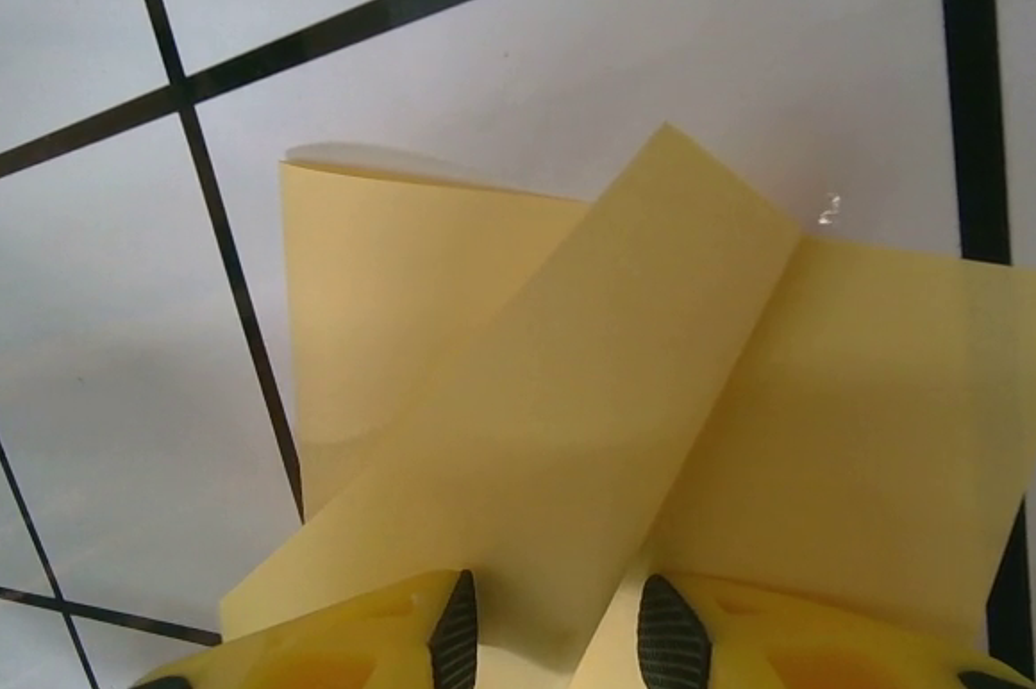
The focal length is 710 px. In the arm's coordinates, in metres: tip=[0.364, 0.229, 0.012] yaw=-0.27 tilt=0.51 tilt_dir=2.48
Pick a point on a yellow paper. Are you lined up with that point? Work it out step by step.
Yellow paper: at (860, 470)
Where the gripper would land: (570, 603)
Offset right in the picture ≈ 0.033 m
Offset up in the picture ≈ 0.025 m
Picture right, in the arm's axes = (cos(yaw), sin(yaw)) = (cos(-0.27), sin(-0.27)) = (0.964, -0.267)
Picture up, in the arm's axes = (-sin(yaw), cos(yaw)) = (0.267, 0.964)
Move = offset right × picture right + offset up × picture up = 0.033 × (0.964, -0.267) + 0.025 × (0.267, 0.964) = (0.038, 0.015) m
Goal = tip + move = (0.364, 0.229) + (0.038, 0.015) = (0.402, 0.244) m
Distance to move = √(0.038² + 0.015²) = 0.041 m
Lined up (within 0.02 m)? 0.041 ≥ 0.02, so no
